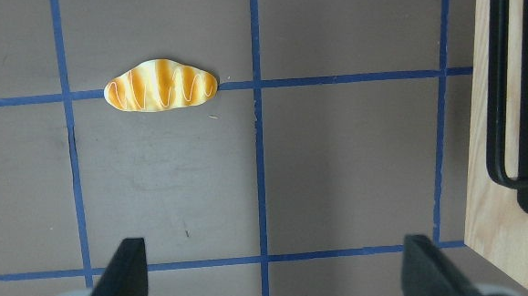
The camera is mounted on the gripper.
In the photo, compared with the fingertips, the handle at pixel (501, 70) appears higher.
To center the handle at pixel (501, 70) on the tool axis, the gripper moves 0.177 m to the right and 0.057 m up.
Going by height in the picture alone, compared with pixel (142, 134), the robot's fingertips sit lower.
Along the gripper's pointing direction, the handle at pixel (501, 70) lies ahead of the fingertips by 0.178 m.
